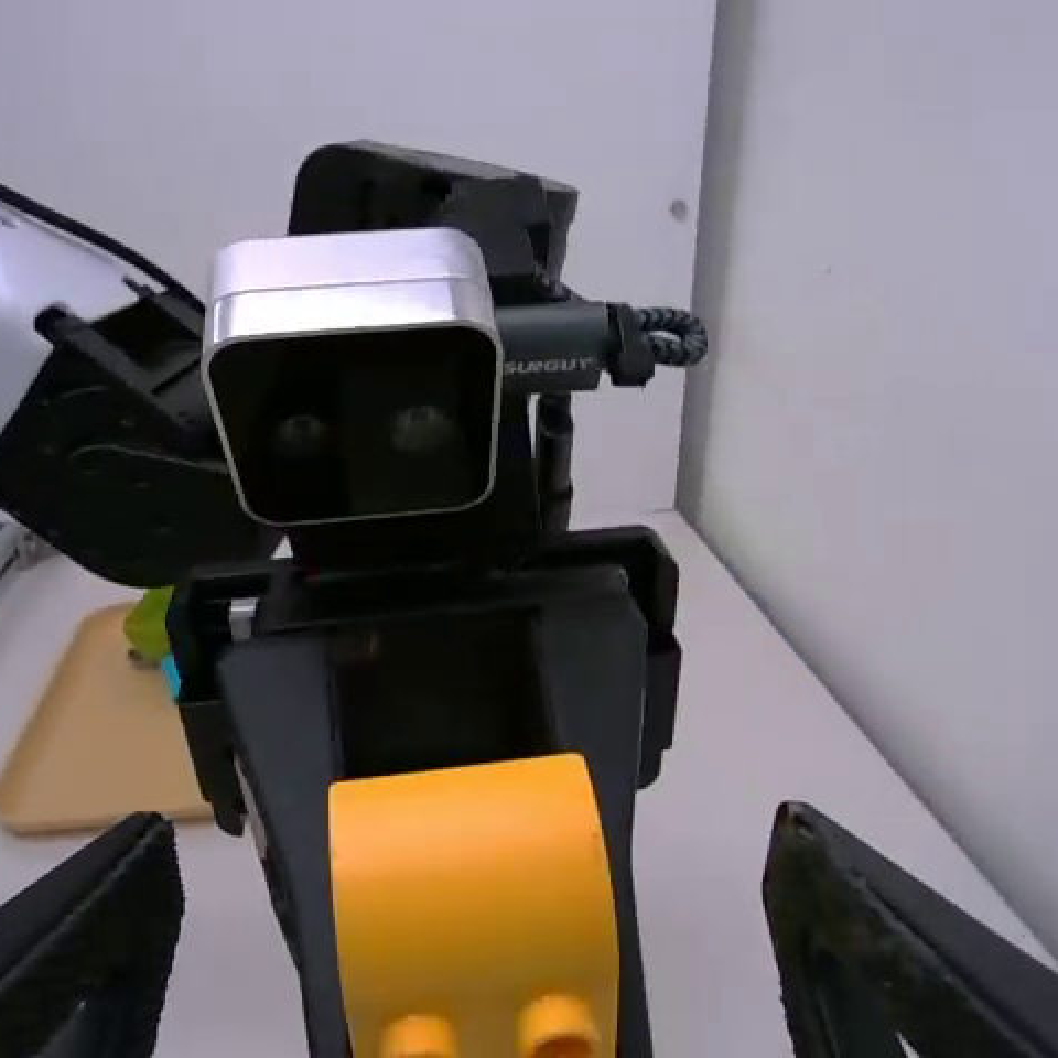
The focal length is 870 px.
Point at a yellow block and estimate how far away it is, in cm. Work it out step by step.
Pixel: (472, 882)
Opposite edges: (335, 933), (611, 903)
Apparent size = √((611 − 335)² + (933 − 903)²) = 278 px
Real size ≈ 3.1 cm
Depth = focal length × real size / apparent size = 870 × 3.1 / 278 = 9.7 cm
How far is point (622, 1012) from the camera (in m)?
0.111
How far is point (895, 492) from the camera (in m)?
0.570
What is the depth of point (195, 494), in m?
0.224
